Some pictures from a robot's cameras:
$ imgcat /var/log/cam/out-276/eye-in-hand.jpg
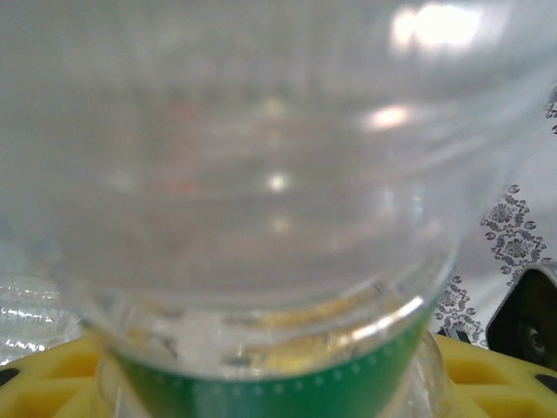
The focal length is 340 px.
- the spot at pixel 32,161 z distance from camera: 17.6 centimeters
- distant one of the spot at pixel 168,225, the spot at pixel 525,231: The spot at pixel 525,231
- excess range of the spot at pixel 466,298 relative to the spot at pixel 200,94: 40.6 centimeters
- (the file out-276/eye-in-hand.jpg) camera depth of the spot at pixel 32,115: 17.6 centimeters
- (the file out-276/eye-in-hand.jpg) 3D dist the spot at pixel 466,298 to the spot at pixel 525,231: 14.8 centimeters
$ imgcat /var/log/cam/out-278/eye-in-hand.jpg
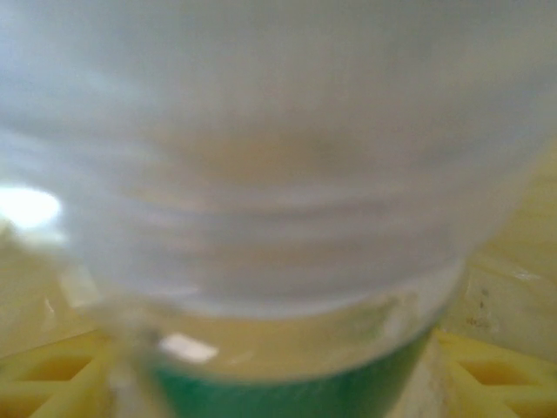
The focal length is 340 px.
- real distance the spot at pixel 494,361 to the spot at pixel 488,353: 0.2 centimeters
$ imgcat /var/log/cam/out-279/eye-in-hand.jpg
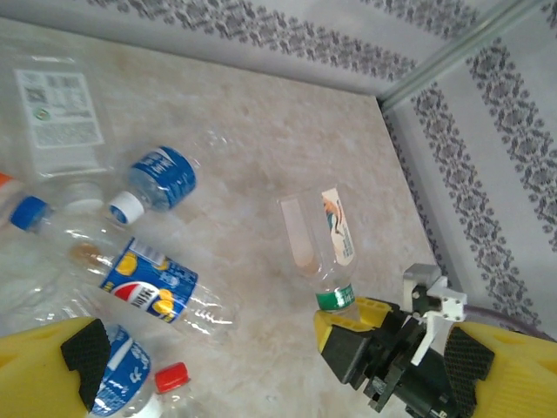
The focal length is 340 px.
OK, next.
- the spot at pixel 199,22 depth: 48.3 centimeters
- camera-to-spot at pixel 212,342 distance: 39.1 centimeters
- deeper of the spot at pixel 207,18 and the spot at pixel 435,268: The spot at pixel 207,18
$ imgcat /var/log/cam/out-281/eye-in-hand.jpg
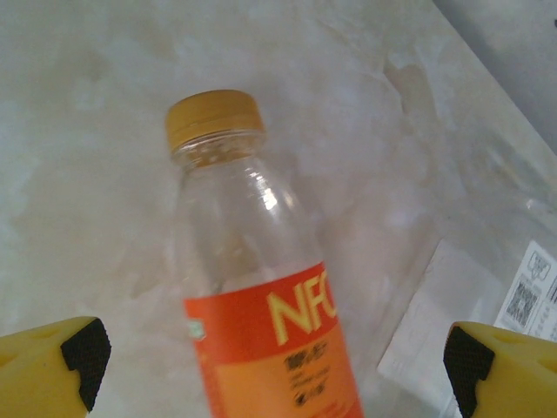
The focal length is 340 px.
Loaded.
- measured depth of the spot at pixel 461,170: 21.1 centimeters
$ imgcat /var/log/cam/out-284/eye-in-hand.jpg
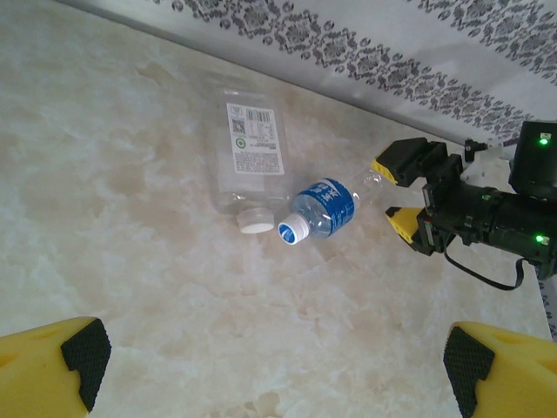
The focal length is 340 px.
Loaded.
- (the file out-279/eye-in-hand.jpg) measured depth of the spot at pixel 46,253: 33.2 centimeters
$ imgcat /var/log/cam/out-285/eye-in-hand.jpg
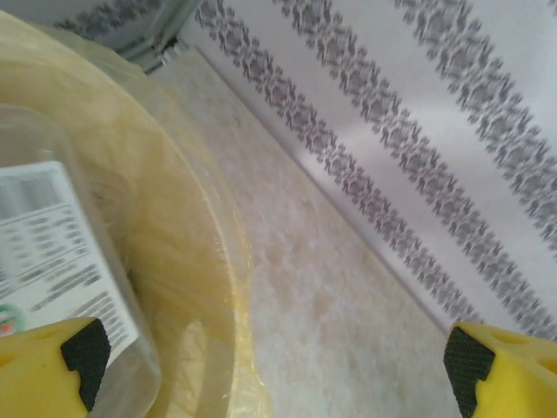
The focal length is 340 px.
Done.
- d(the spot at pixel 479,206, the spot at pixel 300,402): 45.9 centimeters
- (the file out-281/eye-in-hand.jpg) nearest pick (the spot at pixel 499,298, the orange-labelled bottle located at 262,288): The orange-labelled bottle located at 262,288
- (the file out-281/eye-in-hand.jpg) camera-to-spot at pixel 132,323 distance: 15.3 centimeters
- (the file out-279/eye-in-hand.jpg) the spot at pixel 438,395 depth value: 29.0 centimeters
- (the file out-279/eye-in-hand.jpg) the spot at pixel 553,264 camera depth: 59.3 centimeters
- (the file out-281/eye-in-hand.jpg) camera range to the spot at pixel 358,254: 18.8 centimeters
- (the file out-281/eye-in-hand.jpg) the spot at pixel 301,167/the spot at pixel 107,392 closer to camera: The spot at pixel 107,392
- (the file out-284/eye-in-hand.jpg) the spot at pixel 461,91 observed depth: 55.7 centimeters
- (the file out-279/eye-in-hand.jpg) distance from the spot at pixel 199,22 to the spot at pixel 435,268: 44.3 centimeters
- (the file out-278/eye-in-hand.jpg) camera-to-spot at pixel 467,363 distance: 7.2 centimeters
